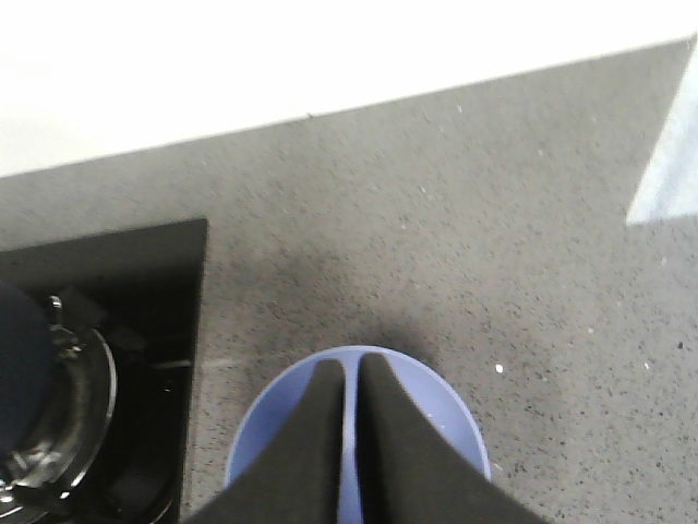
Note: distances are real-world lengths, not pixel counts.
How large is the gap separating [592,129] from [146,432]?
0.441 metres

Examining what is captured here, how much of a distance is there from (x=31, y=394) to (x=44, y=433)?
0.058 meters

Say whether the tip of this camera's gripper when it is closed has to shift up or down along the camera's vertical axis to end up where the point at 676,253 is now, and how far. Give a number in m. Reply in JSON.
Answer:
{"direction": "up", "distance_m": 0.029}

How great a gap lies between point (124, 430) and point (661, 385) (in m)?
0.383

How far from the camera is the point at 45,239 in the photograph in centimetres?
53.6

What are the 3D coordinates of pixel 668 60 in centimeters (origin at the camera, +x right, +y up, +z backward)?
(28.4, 17.1, -48.5)

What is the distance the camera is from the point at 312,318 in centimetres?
43.0

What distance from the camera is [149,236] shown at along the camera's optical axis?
19.93 inches

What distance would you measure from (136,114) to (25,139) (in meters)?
0.125

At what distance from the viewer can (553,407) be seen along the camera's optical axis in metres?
0.357

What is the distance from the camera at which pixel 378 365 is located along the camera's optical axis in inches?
4.22

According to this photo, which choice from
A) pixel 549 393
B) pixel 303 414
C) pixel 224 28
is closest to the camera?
pixel 303 414

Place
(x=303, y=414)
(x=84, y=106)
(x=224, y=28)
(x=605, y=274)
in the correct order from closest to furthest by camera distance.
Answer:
(x=303, y=414) < (x=605, y=274) < (x=224, y=28) < (x=84, y=106)

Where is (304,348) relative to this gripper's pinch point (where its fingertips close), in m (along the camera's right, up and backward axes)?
(-0.039, -0.045, -0.301)

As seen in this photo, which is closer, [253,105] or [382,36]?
[382,36]

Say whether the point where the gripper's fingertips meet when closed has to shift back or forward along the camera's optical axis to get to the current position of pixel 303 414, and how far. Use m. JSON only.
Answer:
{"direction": "back", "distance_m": 0.029}

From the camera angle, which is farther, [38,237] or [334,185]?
[38,237]

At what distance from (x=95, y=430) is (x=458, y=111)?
41.0 cm

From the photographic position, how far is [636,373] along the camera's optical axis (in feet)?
1.175

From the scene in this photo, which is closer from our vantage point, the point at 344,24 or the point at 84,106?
the point at 344,24

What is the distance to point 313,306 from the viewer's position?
0.436m

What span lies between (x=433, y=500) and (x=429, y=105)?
1.605 ft

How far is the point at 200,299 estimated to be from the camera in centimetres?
46.1

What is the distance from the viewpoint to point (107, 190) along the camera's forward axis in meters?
0.552

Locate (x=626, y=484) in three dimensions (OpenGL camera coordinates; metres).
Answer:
(0.166, -0.141, -0.327)

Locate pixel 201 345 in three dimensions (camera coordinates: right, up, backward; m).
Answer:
(-0.125, -0.078, -0.439)

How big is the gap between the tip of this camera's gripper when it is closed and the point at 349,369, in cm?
22.1
